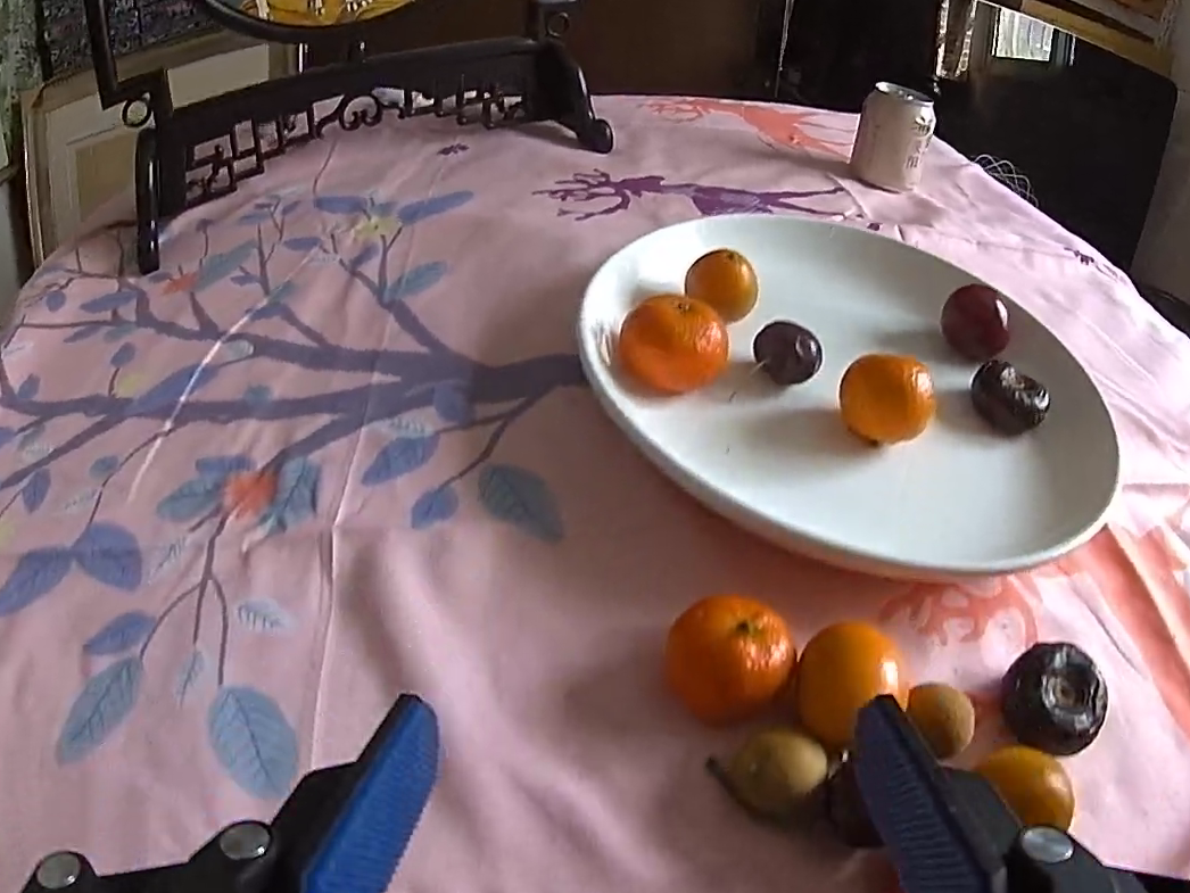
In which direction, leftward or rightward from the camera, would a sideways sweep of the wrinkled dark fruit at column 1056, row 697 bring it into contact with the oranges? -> leftward
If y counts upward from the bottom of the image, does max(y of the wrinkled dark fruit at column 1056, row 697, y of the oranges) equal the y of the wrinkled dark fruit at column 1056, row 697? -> no
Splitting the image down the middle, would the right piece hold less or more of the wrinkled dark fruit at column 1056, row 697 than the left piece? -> more
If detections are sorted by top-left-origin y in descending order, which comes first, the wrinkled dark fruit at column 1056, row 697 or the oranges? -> the wrinkled dark fruit
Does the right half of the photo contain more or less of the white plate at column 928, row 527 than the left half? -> more
